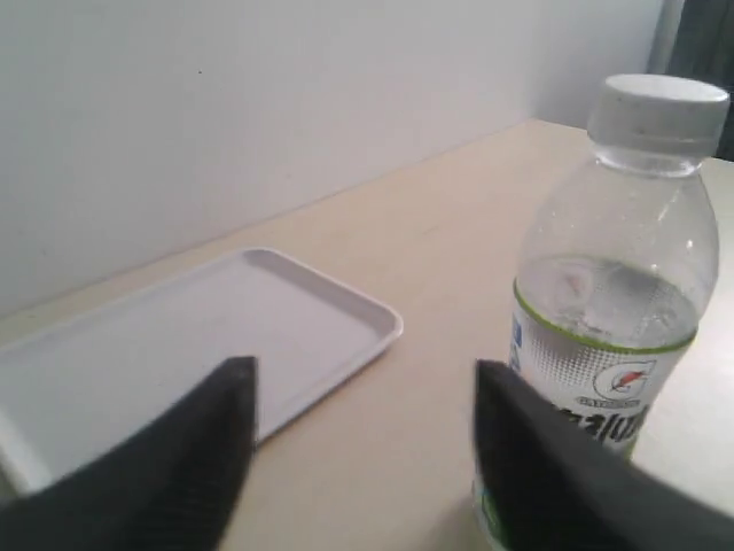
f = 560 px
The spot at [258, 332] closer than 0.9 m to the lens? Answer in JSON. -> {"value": true}
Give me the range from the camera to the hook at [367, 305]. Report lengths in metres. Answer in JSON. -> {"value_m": null}
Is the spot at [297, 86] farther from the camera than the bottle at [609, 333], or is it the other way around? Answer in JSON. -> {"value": "spot at [297, 86]"}
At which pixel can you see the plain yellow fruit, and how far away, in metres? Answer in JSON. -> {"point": null, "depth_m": null}
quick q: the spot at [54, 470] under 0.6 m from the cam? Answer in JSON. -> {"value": true}
